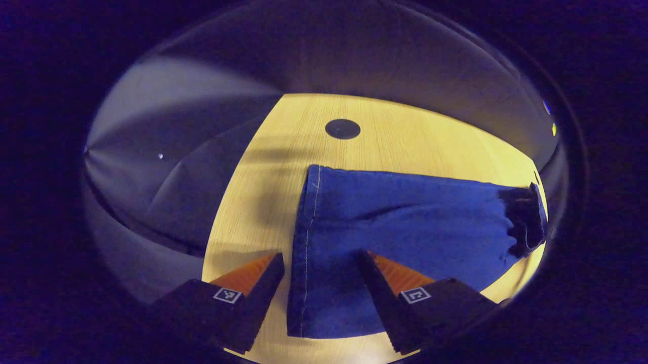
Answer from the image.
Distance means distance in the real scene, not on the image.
* **the spot at [354, 64] / the spot at [409, 74] distance:** 0.09 metres.
* **range to the spot at [354, 64]:** 0.17 metres.
* **the spot at [428, 79] depth estimate:** 0.17 metres.
* **camera depth of the spot at [409, 74]:** 0.17 metres.
